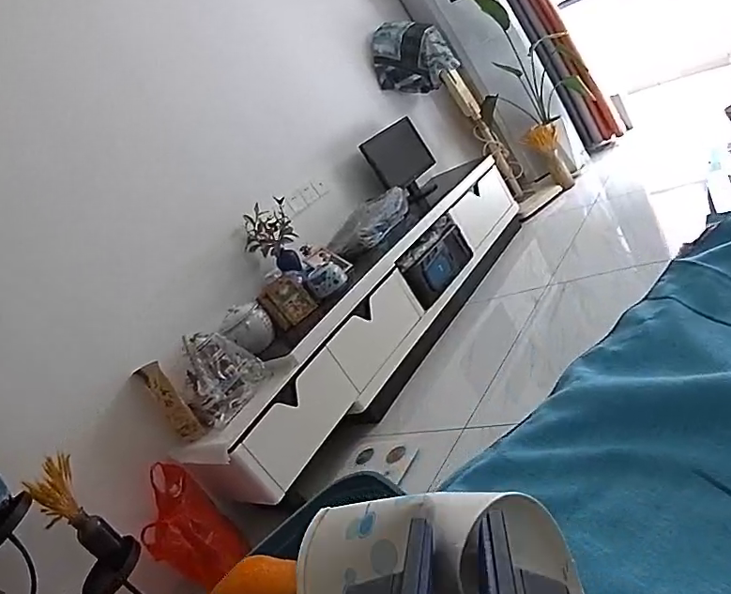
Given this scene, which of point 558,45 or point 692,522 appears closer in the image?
point 692,522

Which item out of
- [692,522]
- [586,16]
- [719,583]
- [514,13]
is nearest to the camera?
[719,583]

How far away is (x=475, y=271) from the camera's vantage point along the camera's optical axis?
8.495ft

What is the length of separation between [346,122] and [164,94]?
3.176 ft

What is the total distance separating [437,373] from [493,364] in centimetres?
25.2

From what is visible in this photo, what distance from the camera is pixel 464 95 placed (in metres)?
3.099

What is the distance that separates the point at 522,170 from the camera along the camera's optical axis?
3.277 meters

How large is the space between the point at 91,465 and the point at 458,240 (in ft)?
5.688

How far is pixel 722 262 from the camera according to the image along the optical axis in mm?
309

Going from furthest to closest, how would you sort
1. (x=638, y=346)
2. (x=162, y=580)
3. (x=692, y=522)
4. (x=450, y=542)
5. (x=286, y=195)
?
(x=286, y=195), (x=162, y=580), (x=638, y=346), (x=692, y=522), (x=450, y=542)

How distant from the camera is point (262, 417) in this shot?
173.8 cm

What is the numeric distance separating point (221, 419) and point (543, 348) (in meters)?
1.077

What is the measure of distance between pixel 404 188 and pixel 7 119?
6.003ft

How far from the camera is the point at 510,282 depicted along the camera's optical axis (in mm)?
2417

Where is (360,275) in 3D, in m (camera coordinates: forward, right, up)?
(2.178, -0.018, 0.081)

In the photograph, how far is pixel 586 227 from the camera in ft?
8.257

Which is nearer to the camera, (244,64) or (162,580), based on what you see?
(162,580)

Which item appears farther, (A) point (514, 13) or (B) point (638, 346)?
(A) point (514, 13)

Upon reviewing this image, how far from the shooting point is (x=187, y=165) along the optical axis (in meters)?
2.162

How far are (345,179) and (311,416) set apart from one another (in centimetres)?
127.7

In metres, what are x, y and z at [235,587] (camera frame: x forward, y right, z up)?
(0.190, -0.051, -0.104)

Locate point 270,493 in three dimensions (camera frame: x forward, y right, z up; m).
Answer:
(1.696, -0.305, -0.593)

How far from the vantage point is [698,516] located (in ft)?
0.593
